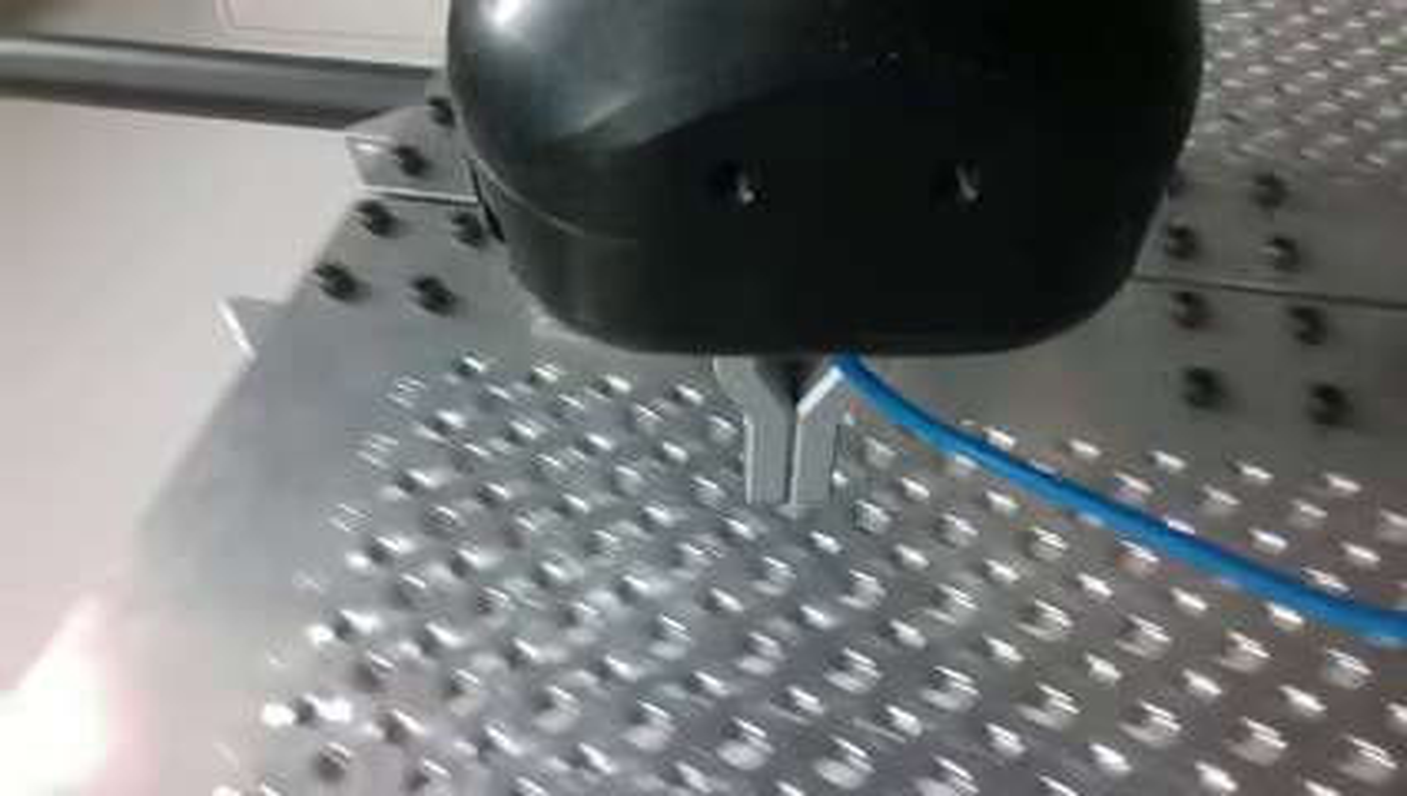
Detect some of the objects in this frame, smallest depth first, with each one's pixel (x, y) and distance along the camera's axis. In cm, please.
- black screw: [1325, 402]; 26.0 cm
- black screw: [1202, 389]; 26.3 cm
- black screw: [1309, 326]; 27.8 cm
- black screw: [1186, 310]; 28.3 cm
- black screw: [429, 293]; 29.3 cm
- black screw: [333, 280]; 29.6 cm
- black screw: [1282, 253]; 29.8 cm
- black screw: [1183, 243]; 30.0 cm
- black screw: [466, 227]; 31.2 cm
- black screw: [376, 220]; 31.5 cm
- black screw: [1269, 190]; 31.8 cm
- black screw: [409, 160]; 33.2 cm

